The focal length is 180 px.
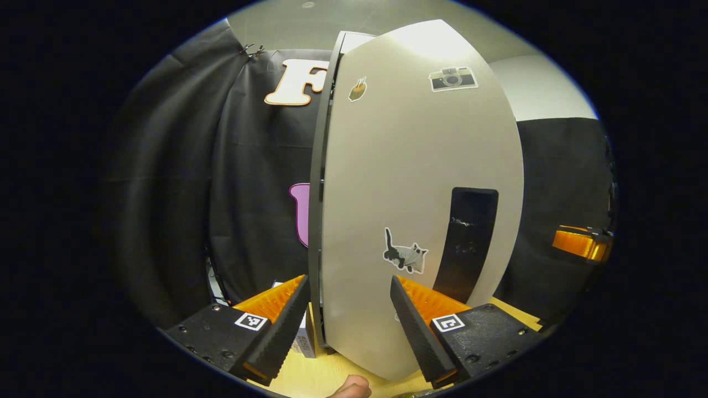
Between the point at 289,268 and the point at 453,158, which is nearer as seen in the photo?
the point at 453,158

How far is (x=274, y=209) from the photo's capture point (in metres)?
0.576

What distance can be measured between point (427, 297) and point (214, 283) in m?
0.775

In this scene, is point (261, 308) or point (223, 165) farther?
point (223, 165)

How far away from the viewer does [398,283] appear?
12.1cm

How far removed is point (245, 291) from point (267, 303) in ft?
2.297

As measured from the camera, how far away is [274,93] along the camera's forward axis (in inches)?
19.52

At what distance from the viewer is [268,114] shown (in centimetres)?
51.4

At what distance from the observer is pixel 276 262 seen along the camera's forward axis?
0.596 metres

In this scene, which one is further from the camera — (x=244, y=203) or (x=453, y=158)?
(x=244, y=203)

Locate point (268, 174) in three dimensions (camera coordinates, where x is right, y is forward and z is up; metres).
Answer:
(-0.293, 0.554, 0.105)

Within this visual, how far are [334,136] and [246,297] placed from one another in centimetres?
78.1

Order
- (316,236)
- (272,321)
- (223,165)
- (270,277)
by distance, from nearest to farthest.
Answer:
(272,321), (316,236), (223,165), (270,277)

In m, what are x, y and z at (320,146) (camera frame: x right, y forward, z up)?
(-0.049, 0.249, 0.094)

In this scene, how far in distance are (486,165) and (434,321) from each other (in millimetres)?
118

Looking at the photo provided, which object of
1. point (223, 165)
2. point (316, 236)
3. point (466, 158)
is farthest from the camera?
point (223, 165)

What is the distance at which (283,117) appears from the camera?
52.8cm

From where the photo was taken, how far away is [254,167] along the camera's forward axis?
1.755 ft

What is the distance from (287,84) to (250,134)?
0.265m

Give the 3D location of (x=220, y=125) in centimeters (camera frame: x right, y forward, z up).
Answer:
(-46.4, 43.2, 30.2)

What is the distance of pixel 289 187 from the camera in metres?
0.579

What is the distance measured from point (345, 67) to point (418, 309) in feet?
1.217

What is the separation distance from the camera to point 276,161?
554mm
